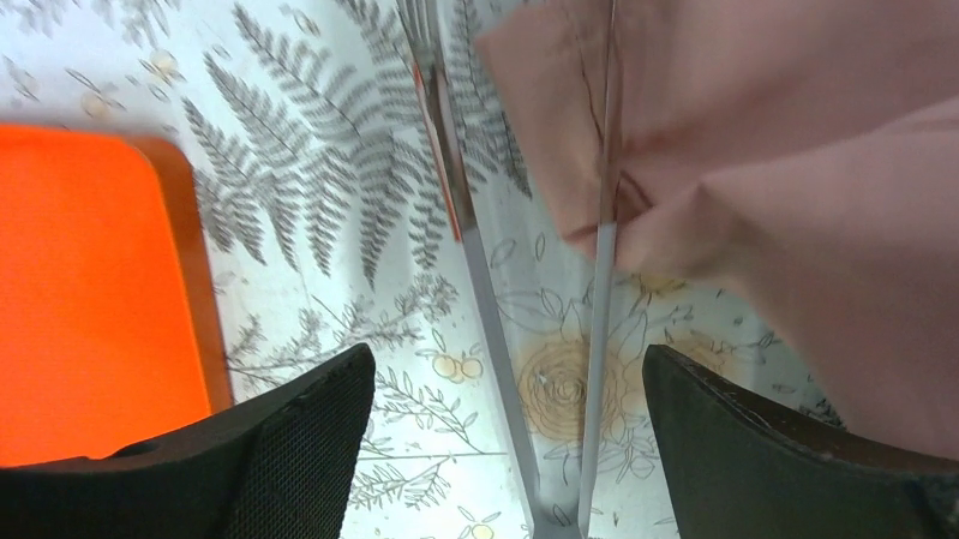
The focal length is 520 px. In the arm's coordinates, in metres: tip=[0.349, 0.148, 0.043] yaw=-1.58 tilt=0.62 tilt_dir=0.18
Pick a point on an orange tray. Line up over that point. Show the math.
Orange tray: at (111, 341)
Spot straight below the gripper: (527, 315)
Error right in the picture ≈ -0.174 m
Error up in the picture ≈ -0.017 m
Picture right, in the arm's axes = (cos(yaw), sin(yaw)) = (cos(-1.58), sin(-1.58)) = (-0.009, -1.000)
Picture up, in the arm's axes = (-sin(yaw), cos(yaw)) = (1.000, -0.009)
Move = error right × picture right + error up × picture up = -0.174 × (-0.009, -1.000) + (-0.017) × (1.000, -0.009) = (-0.015, 0.174) m
Target = tip + move = (0.349, 0.148) + (-0.015, 0.174) = (0.334, 0.322) m
Length of the move = √((-0.015)² + 0.174²) = 0.175 m
Lined up already (within 0.02 m)? 0.175 ≥ 0.02, so no
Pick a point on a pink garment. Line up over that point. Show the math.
Pink garment: at (817, 191)
Spot straight below the gripper: (527, 315)
Error right in the picture ≈ 0.091 m
Error up in the picture ≈ 0.045 m
Picture right, in the arm's axes = (cos(yaw), sin(yaw)) = (cos(-1.58), sin(-1.58)) = (-0.009, -1.000)
Picture up, in the arm's axes = (-sin(yaw), cos(yaw)) = (1.000, -0.009)
Move = error right × picture right + error up × picture up = 0.091 × (-0.009, -1.000) + 0.045 × (1.000, -0.009) = (0.044, -0.091) m
Target = tip + move = (0.349, 0.148) + (0.044, -0.091) = (0.393, 0.057) m
Length of the move = √(0.044² + (-0.091)²) = 0.101 m
Lined up already (within 0.02 m)? 0.101 ≥ 0.02, so no
